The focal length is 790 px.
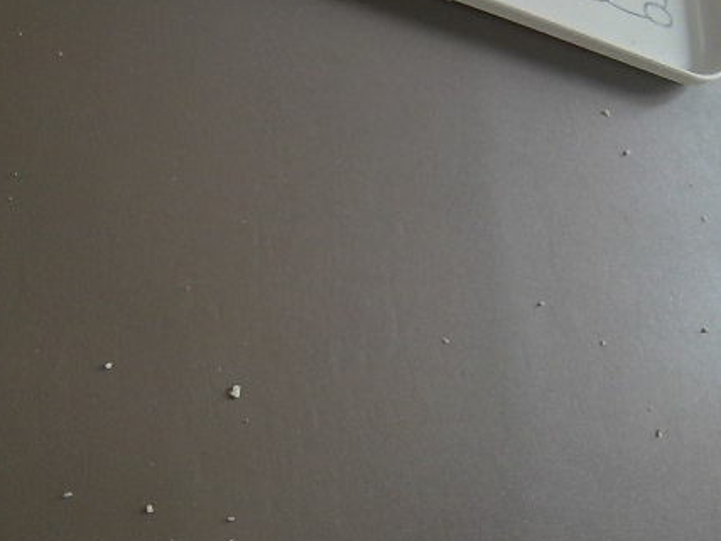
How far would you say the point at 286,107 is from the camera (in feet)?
0.945

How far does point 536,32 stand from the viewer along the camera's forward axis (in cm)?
35.9

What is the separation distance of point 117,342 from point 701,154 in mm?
293

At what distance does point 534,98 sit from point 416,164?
0.245 ft

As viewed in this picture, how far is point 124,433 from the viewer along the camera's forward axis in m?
0.230

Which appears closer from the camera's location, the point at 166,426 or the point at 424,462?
the point at 166,426

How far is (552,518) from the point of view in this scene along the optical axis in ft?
0.947

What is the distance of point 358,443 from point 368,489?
1.5cm

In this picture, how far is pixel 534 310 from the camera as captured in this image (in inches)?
12.31

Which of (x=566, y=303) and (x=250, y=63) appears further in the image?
(x=566, y=303)

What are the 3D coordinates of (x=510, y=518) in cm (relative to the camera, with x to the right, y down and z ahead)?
(5.3, 8.8, 28.1)

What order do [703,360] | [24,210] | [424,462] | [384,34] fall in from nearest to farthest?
[24,210]
[424,462]
[384,34]
[703,360]

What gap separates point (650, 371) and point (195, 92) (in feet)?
0.704

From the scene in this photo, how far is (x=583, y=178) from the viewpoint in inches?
13.62

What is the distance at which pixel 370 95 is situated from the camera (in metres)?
0.307

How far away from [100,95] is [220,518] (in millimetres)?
141

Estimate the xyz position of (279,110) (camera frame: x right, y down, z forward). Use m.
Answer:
(-0.030, -0.058, 0.287)

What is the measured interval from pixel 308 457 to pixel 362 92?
0.141 m

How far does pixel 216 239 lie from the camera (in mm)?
261

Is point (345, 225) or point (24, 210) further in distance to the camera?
point (345, 225)

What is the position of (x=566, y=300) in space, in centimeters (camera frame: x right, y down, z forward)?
(8.3, 1.2, 32.2)

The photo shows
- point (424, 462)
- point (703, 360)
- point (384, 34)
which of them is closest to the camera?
point (424, 462)

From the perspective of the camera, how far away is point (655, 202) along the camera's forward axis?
363 millimetres
